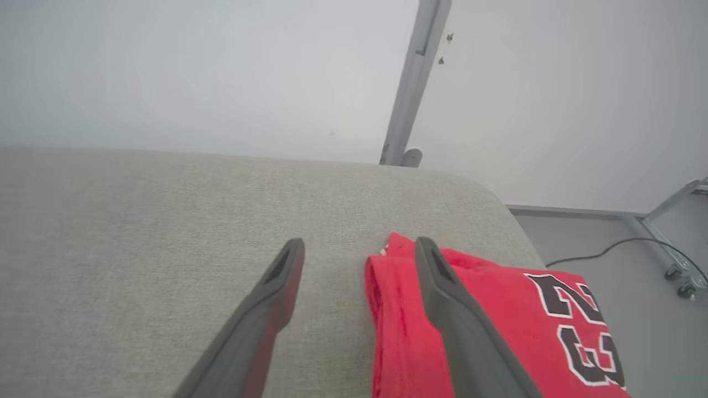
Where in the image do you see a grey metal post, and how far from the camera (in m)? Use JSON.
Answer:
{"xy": [412, 83], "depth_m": 0.525}

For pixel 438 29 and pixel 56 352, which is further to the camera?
pixel 438 29

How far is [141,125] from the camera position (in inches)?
17.09

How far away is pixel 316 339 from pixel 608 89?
0.842m

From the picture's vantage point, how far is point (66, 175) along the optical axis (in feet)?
0.884

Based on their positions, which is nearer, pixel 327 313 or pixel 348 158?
pixel 327 313

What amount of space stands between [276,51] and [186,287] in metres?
0.345

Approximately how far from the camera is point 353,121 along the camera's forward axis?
50.4cm

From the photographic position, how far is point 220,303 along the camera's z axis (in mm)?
201

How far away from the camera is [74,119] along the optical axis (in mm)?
406

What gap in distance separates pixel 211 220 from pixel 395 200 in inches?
7.79

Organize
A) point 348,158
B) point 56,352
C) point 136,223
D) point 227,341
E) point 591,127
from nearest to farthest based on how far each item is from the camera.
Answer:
point 227,341 → point 56,352 → point 136,223 → point 348,158 → point 591,127

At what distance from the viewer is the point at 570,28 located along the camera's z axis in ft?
1.651

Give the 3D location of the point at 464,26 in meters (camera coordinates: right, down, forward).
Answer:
(0.195, -0.300, 0.470)

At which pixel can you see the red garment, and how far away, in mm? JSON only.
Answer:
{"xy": [515, 326], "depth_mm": 191}

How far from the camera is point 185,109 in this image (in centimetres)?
43.2

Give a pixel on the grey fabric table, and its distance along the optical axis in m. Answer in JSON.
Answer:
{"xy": [166, 232], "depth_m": 0.237}

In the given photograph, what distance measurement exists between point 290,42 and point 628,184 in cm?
111.5

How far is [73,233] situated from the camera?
0.723ft

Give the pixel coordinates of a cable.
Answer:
(603, 252)

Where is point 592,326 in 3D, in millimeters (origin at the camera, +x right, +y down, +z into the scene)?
(179, 97, 197)
